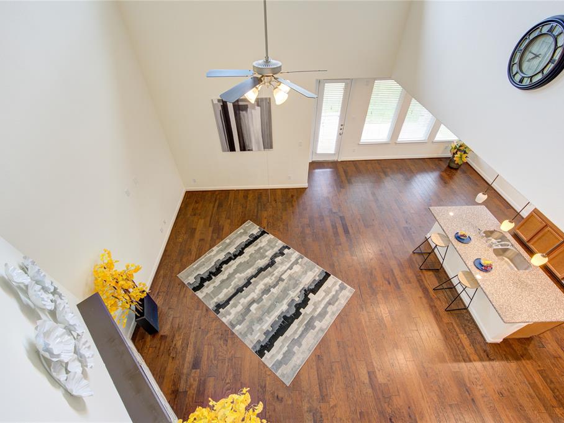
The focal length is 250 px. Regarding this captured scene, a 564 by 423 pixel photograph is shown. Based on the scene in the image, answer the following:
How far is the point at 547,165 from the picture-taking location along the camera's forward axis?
6.24 feet

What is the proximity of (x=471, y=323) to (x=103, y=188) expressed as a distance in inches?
206

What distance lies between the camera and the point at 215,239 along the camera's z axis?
475cm

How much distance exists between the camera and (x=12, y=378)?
0.91 m

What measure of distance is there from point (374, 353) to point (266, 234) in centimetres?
260

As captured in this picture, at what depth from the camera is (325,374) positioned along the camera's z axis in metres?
3.11

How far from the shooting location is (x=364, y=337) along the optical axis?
3.44 m

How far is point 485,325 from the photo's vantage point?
3.40 metres

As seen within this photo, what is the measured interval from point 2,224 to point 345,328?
12.3 ft

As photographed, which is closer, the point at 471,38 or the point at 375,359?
the point at 471,38

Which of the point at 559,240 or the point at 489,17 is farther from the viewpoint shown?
the point at 559,240

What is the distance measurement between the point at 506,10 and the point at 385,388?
405 centimetres

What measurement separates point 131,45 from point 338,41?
316cm

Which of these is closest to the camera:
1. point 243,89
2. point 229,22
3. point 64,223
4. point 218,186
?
point 243,89

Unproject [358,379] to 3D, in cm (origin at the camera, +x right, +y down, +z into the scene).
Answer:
(94, 209, 308)

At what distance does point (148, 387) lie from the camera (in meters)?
1.34

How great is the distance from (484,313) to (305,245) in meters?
2.73

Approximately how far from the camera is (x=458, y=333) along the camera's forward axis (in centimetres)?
348

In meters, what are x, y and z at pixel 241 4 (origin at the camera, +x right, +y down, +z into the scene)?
(-0.57, -2.88, 3.44)

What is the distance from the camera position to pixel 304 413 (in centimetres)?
282

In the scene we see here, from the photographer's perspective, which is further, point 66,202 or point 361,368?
point 361,368

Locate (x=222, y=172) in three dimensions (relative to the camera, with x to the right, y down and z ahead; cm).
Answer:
(-133, -87, 550)

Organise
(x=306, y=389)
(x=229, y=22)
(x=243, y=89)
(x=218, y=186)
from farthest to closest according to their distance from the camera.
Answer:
(x=218, y=186)
(x=229, y=22)
(x=306, y=389)
(x=243, y=89)
